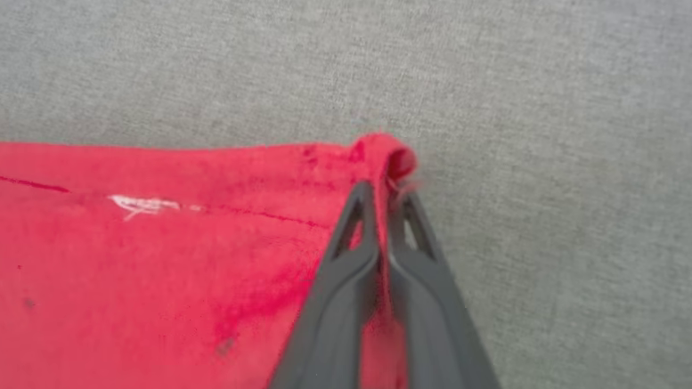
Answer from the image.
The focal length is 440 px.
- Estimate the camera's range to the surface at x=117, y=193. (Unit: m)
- 0.188 m.
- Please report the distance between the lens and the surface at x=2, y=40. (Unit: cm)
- 24.0 cm.
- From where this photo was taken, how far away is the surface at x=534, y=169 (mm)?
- 164 mm.
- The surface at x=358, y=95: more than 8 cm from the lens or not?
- Yes.
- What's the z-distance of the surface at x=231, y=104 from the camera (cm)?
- 19.9 cm.
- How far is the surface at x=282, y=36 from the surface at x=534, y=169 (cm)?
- 12.6 cm.
